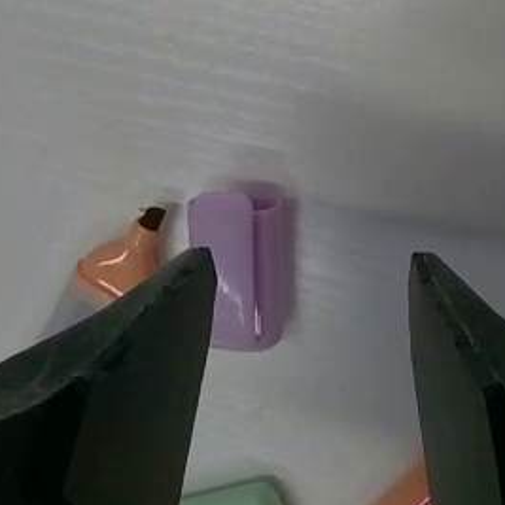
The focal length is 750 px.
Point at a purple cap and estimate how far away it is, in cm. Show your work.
Pixel: (241, 227)
Edges: (235, 191), (240, 348)
Size in the image = sqrt((240 - 235)^2 + (348 - 191)^2) = 157 px
Physical size ≈ 4.1 cm
Depth = focal length * physical size / size in the image = 750 * 4.1 / 157 = 19.6 cm
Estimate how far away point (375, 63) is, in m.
0.178
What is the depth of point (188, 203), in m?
0.185
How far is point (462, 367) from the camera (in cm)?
8.7
